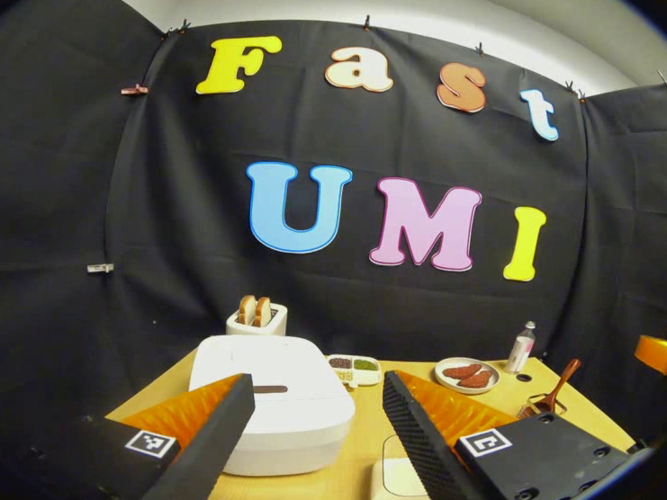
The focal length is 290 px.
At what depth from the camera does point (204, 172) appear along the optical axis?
86.0cm

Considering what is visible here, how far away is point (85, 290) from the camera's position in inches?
26.56

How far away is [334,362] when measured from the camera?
2.541ft

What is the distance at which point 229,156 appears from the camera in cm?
85.5

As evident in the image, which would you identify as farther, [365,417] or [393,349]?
[393,349]

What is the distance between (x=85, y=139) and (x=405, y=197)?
1.058 meters

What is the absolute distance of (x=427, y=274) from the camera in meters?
0.864

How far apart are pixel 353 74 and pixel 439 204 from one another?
60.3 centimetres

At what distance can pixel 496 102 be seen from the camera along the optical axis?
2.763 ft

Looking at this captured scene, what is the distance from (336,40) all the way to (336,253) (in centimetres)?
94.8

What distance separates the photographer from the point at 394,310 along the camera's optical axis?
866mm

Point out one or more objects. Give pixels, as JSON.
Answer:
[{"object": "chopstick holder", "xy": [536, 409]}]

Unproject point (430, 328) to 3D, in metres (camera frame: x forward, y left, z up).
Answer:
(0.858, -0.315, -0.285)

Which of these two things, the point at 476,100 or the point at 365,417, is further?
the point at 476,100

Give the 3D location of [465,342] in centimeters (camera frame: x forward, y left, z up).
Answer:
(85.4, -45.0, -35.0)

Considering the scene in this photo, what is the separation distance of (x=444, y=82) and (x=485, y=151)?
341 millimetres

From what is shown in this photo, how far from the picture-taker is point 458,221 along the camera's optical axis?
2.783 ft
